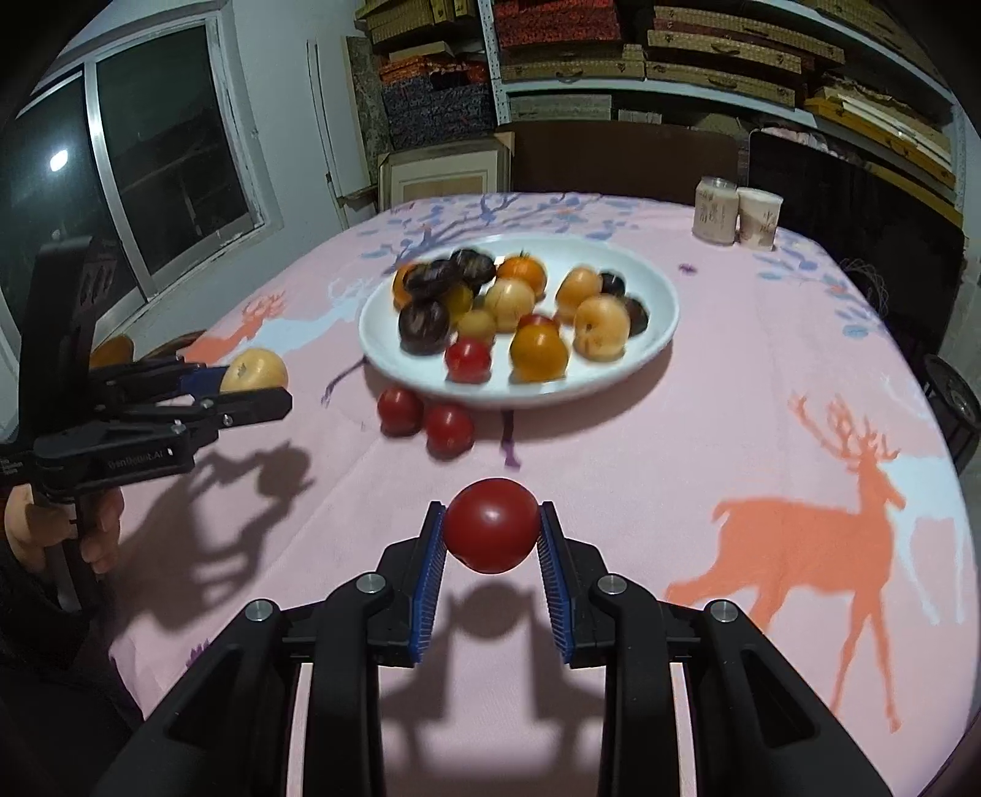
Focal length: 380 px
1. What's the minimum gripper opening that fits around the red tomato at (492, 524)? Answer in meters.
Around 0.028 m across.
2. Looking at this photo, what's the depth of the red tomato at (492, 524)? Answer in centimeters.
Depth: 10.4 cm.
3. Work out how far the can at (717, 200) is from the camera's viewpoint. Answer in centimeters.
It's 38.0 cm away.
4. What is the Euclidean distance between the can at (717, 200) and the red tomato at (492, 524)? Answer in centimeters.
Around 52.1 cm.
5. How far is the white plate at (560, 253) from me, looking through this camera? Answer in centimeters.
Roughly 36.5 cm.
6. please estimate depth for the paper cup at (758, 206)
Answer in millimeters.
It's roughly 358 mm from the lens.
